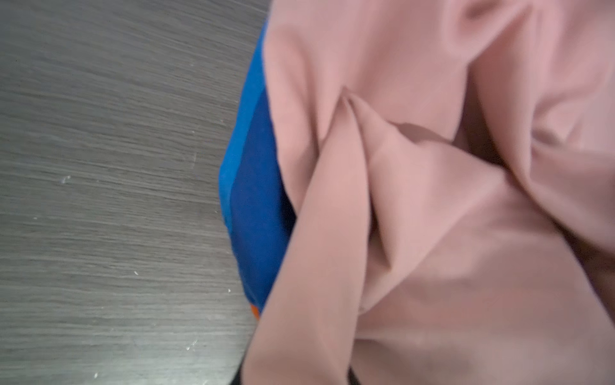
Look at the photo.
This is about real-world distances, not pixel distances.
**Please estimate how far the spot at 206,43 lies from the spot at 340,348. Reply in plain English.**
About 22.0 cm apart.

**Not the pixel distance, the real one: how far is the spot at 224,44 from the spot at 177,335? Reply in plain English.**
About 21.8 cm apart.

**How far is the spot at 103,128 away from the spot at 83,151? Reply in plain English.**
roughly 2.0 cm

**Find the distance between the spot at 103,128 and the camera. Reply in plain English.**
I'd say 15.5 cm.

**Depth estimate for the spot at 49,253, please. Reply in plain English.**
That's 14.0 cm.

